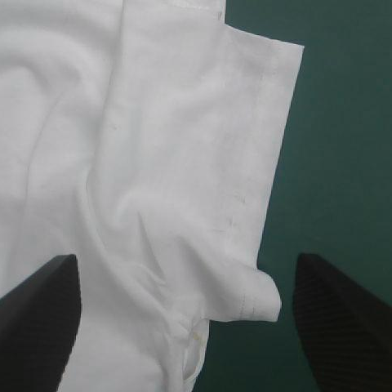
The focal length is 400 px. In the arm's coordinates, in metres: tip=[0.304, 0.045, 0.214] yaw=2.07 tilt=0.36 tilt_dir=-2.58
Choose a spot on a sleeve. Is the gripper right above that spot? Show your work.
Sleeve: at (254, 163)
Spot straight below the gripper: (186, 228)
Error right in the image ≈ 0.043 m
Error up in the image ≈ 0.041 m
Image right, in the arm's axes = (cos(yaw), sin(yaw)) = (cos(2.07), sin(2.07)) = (-0.479, 0.878)
Image up, in the arm's axes = (-sin(yaw), cos(yaw)) = (-0.878, -0.479)
Move = error right × image right + error up × image up = 0.043 × (-0.479, 0.878) + 0.041 × (-0.878, -0.479) = (-0.057, 0.018) m
New position = tip + move = (0.304, 0.045) + (-0.057, 0.018) = (0.247, 0.063) m
Length of the move = √((-0.057)² + 0.018²) = 0.060 m
Lined up (within 0.02 m)? 0.060 ≥ 0.02, so no
